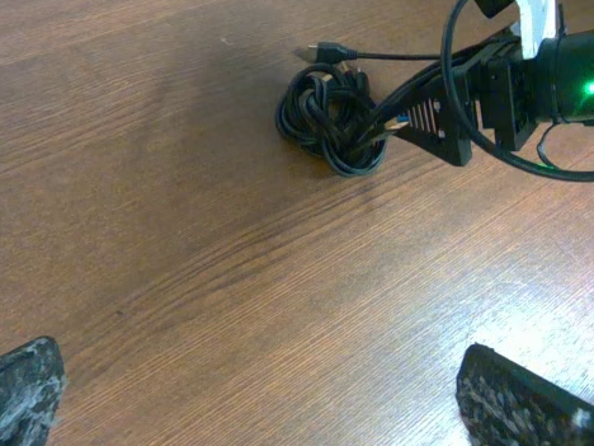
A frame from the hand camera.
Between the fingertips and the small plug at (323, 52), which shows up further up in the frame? In the frame, the small plug at (323, 52) appears further up.
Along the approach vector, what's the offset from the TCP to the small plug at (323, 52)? Something like 38.9 cm.
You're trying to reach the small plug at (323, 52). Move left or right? Right, no doubt.
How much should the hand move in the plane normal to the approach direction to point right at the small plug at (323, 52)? The gripper should go 5.6 cm right and 3.8 cm up.
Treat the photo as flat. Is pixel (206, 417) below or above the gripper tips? In the photo, pixel (206, 417) is below the gripper tips.
